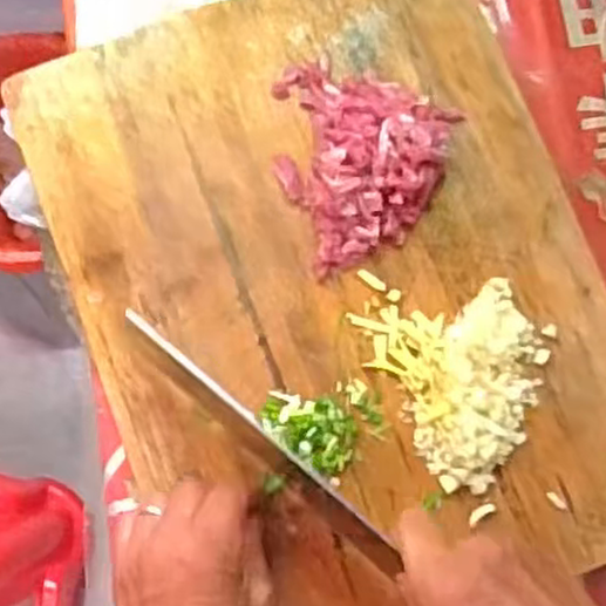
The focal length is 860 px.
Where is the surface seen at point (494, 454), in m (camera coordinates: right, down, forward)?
(0.106, 0.084, 0.493)

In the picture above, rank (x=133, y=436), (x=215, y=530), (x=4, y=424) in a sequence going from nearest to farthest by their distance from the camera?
1. (x=215, y=530)
2. (x=133, y=436)
3. (x=4, y=424)

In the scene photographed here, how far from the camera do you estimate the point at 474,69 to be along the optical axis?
532mm

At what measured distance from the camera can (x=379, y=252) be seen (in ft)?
1.70

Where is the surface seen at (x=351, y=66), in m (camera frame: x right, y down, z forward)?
(0.029, -0.146, 0.528)

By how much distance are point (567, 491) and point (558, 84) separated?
0.25 metres

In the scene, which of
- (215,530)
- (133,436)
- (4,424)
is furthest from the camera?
(4,424)

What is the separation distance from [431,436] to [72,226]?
244 mm

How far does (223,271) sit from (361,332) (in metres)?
0.09

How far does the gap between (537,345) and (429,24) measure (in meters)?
0.21

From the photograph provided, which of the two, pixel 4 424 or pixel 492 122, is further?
pixel 4 424

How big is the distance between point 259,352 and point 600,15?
0.31 metres

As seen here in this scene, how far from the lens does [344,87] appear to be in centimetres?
52.2

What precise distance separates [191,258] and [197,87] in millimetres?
107

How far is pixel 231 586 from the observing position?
1.392 ft

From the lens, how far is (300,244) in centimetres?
51.3

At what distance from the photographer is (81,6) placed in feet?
1.77

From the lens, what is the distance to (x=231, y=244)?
51.4 centimetres

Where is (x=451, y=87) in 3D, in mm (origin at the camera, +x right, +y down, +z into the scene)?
(91, -133, 532)

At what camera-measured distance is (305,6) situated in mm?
532

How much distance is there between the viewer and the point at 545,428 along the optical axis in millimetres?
509

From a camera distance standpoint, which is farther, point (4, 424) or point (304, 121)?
point (4, 424)

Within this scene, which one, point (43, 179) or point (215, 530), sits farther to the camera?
point (43, 179)
